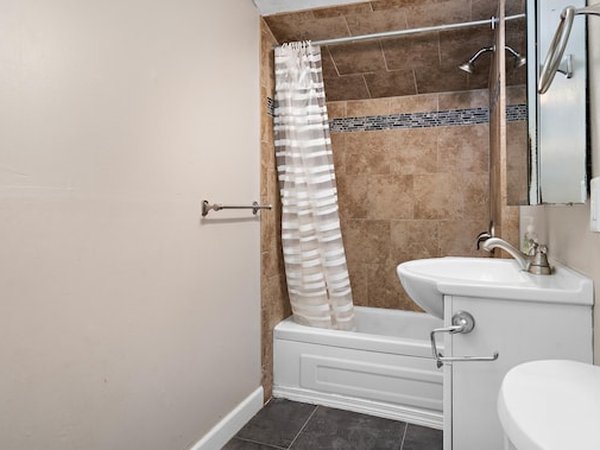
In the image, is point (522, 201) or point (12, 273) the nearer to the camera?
point (12, 273)

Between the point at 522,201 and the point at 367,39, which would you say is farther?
the point at 367,39

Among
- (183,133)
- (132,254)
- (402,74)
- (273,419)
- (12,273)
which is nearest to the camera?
(12,273)

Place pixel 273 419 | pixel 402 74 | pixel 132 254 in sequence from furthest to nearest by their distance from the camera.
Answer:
pixel 402 74 → pixel 273 419 → pixel 132 254

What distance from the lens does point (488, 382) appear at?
47.5 inches

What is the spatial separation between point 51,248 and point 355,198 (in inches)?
85.7

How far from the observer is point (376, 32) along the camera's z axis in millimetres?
2297

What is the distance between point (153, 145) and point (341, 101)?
6.05 ft

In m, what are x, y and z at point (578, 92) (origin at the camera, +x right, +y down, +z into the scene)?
(0.79, -0.38, 1.12)

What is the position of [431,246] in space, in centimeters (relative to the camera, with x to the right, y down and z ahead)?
(92, 15, 278)

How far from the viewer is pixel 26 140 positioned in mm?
1009

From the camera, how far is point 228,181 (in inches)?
75.3

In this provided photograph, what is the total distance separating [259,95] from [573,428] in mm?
2025

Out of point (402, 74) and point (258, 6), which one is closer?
point (258, 6)

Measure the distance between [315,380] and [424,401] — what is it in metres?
0.59

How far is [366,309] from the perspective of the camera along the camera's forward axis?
2.89 m

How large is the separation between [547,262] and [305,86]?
1.57 meters

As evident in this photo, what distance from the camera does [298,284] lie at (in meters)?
2.39

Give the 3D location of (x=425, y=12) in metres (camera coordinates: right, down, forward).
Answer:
(0.67, -1.13, 2.10)

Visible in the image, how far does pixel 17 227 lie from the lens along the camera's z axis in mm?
993

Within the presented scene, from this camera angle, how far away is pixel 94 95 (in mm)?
1196

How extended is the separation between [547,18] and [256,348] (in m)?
1.91

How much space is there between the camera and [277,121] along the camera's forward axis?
7.80ft
